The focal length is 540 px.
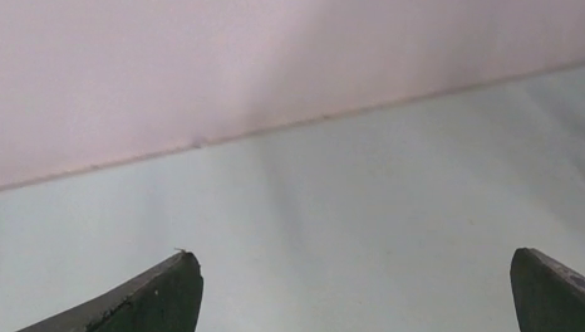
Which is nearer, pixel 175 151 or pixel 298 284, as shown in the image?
pixel 298 284

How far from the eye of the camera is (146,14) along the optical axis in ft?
2.111

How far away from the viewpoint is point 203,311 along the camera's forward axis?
0.550 m

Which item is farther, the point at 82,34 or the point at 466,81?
the point at 466,81

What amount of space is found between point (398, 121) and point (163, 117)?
1.032 ft

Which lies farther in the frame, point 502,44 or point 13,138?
point 502,44

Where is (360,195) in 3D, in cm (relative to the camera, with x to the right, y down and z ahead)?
(8.4, 3.6, 65.0)

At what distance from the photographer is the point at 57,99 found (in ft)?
2.241

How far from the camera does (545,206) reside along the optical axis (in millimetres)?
603

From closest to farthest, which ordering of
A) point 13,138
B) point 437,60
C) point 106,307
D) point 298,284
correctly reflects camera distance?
point 106,307
point 298,284
point 13,138
point 437,60

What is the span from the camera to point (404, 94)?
79.7cm

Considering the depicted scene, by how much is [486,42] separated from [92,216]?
0.582m

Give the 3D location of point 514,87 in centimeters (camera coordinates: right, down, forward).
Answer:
(33.5, -11.9, 78.7)

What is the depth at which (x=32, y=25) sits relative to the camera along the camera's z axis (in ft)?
2.054

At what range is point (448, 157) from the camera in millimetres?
683

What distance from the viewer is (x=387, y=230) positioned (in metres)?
0.603

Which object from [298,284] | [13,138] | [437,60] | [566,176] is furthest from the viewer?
[437,60]

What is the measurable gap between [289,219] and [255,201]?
2.12 inches

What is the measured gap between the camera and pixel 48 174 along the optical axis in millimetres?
744

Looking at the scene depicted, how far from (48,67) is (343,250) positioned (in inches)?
15.55

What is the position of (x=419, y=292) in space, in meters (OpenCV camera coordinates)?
(0.131, 0.129, 0.536)

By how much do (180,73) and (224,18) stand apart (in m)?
0.090

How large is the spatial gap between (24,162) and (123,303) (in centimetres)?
69.1
